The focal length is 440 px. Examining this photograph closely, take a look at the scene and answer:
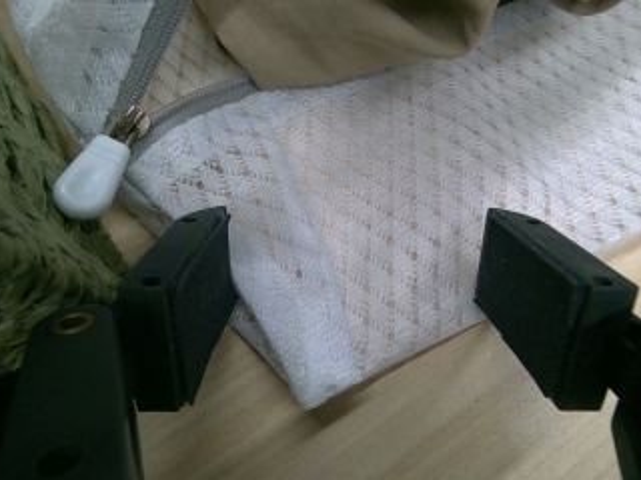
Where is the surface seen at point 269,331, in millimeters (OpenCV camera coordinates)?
(-11, 20, 95)

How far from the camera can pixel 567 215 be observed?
0.111 meters

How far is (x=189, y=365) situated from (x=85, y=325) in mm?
17

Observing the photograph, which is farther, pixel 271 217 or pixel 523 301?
pixel 271 217

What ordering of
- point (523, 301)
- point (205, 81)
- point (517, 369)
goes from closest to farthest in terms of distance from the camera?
point (523, 301)
point (517, 369)
point (205, 81)

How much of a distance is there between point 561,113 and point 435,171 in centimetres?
4.4

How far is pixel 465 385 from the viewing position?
9.9 centimetres

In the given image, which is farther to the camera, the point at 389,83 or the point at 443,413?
the point at 389,83

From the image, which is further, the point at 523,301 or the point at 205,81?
the point at 205,81

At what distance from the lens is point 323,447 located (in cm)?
9.6

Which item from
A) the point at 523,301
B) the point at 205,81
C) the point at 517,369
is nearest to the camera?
the point at 523,301

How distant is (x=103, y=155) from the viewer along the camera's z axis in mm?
91

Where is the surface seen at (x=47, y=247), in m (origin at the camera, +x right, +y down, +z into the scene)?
(-0.040, 0.001, 0.063)

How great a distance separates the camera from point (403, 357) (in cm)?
10.0

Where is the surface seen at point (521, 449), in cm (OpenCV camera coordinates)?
(4.4, 4.6, 9.4)

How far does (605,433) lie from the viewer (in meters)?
0.096

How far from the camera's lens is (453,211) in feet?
0.362

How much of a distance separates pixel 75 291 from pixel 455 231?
84 millimetres

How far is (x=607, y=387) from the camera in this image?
69mm

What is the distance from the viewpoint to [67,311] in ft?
0.207

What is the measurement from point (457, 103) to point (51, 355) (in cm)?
10.9

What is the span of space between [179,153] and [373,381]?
7.3cm

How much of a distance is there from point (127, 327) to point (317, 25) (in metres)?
0.082
